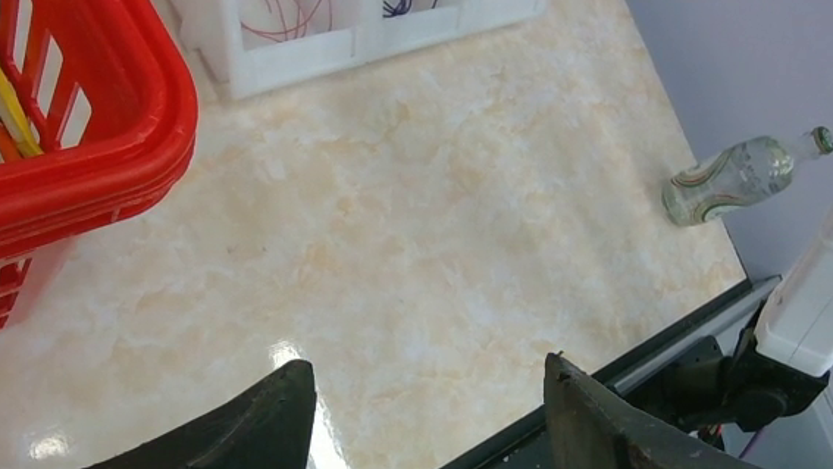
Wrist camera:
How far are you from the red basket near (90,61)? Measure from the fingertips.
Something like 4.5 inches.
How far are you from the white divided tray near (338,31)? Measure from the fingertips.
Something like 13.6 inches.
